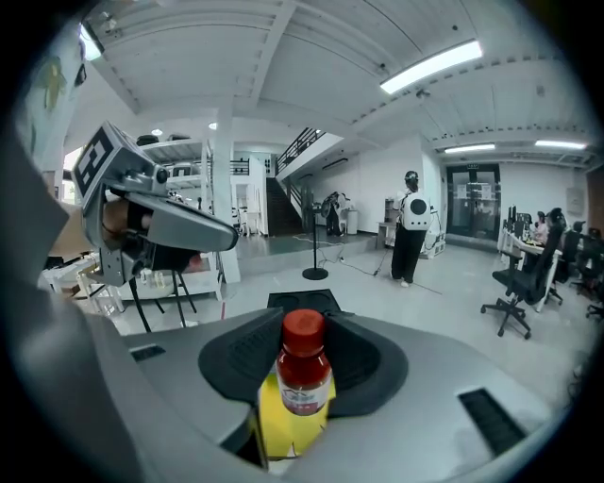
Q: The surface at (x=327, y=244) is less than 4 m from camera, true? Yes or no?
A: Yes
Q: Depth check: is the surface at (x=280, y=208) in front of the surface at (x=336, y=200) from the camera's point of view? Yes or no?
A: No
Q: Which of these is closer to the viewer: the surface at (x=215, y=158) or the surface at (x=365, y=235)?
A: surface at (x=215, y=158)
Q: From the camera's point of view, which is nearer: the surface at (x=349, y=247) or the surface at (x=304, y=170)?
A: surface at (x=349, y=247)
